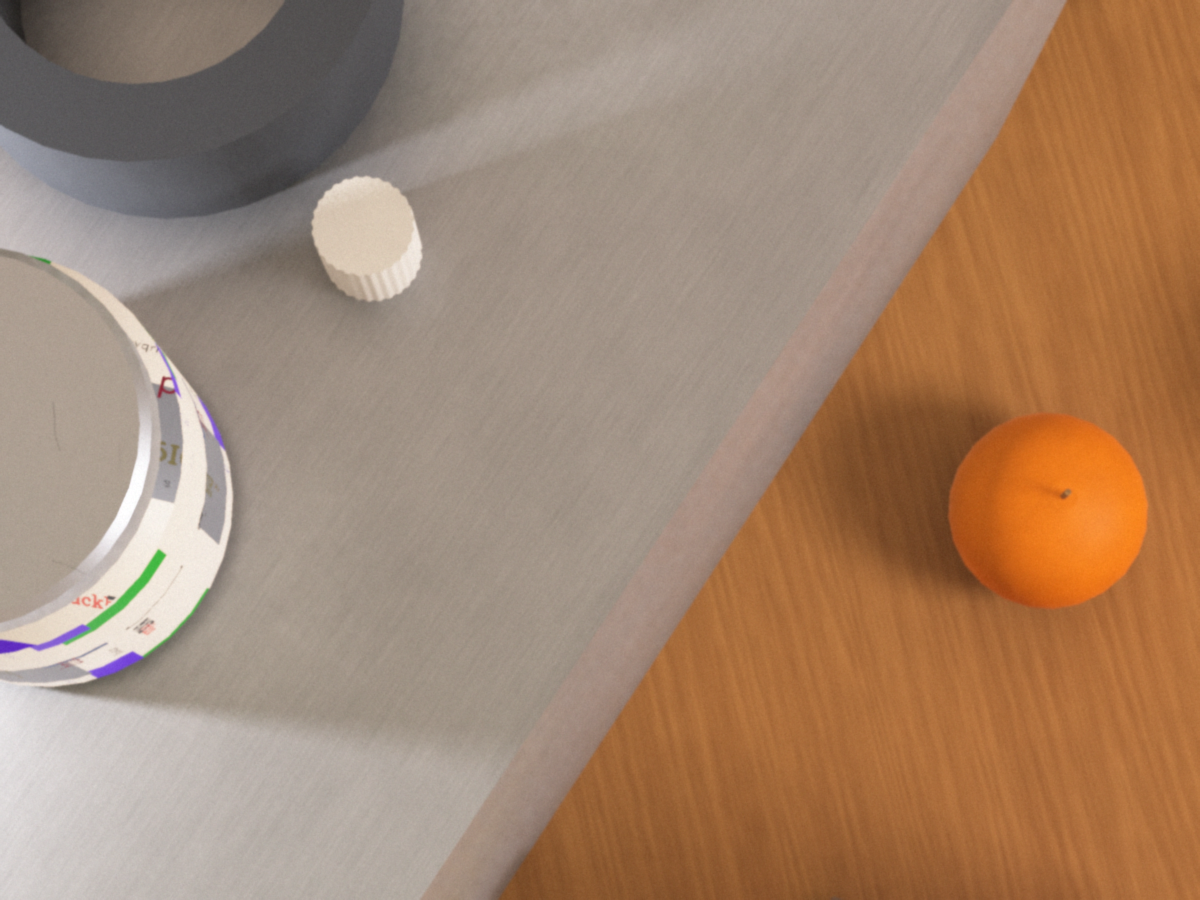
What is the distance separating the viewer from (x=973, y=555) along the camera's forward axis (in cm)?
98.2

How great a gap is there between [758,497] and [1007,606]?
0.111 m

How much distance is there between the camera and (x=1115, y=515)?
0.966 metres

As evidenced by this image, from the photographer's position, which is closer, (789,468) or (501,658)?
(501,658)

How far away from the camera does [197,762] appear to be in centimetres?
59.5

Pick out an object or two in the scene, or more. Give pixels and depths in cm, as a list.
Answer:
- cap (367,238): 59.0 cm

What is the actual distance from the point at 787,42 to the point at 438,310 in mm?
108

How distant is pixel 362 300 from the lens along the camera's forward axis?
0.614 metres

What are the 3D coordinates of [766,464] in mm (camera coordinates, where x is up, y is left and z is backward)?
(-5, -58, -899)

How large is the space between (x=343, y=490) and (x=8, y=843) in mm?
112

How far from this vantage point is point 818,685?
102.0 centimetres

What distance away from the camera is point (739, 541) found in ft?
3.379

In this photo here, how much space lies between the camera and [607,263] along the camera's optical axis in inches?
24.23

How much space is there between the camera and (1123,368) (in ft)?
3.419

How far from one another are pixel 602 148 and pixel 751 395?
0.071 m

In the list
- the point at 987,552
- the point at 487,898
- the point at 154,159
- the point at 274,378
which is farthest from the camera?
the point at 987,552

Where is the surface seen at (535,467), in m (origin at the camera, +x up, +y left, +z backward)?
(-0.004, 0.015, -0.607)

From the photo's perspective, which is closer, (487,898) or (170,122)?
(170,122)
